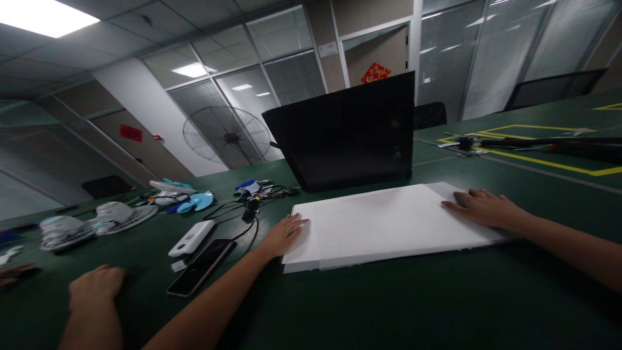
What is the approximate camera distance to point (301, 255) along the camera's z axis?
1.148 ft

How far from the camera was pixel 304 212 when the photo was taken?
51.0cm

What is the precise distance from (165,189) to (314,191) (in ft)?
3.04

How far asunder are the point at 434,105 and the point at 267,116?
190.7 centimetres

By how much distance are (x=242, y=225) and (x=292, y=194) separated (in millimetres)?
240

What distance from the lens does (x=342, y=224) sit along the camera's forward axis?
407 mm

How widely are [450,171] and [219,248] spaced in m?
0.85

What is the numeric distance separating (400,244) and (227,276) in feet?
1.20

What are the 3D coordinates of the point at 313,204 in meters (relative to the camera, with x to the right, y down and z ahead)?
(-0.004, 0.144, 0.538)

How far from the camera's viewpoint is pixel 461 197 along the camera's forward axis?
393 mm

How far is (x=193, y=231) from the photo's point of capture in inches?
21.05

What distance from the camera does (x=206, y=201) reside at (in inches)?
30.84

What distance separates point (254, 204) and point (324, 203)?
318 millimetres

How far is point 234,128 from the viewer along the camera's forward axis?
162.9cm

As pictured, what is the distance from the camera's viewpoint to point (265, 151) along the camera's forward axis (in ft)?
11.01

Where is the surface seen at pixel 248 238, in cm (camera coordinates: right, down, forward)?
(-20.5, 26.4, 46.8)

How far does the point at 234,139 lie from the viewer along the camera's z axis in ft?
5.69

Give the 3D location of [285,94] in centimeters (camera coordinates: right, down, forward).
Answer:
(-51.1, -189.8, 271.5)
